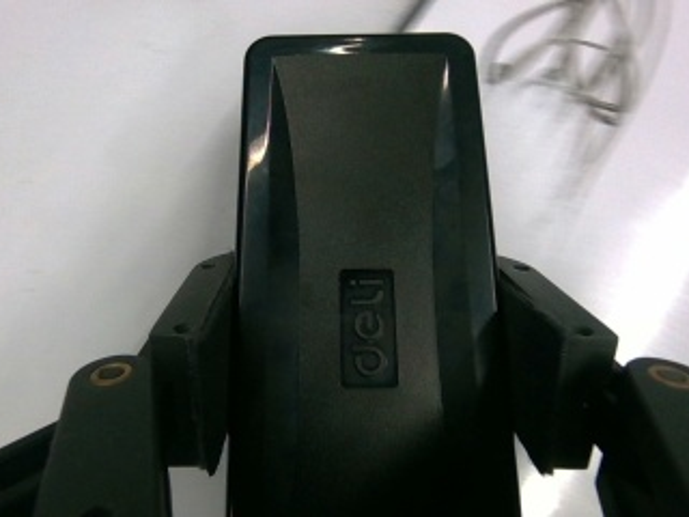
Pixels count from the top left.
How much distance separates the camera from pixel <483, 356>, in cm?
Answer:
7.5 centimetres.
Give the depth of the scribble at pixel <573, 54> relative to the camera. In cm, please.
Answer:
13.0 centimetres.
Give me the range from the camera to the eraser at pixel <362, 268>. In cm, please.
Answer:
7.8 centimetres.
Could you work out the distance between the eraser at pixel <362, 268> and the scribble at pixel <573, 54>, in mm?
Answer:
97 millimetres.
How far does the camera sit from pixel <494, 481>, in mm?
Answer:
71 millimetres.
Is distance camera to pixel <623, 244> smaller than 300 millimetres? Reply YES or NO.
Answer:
YES.
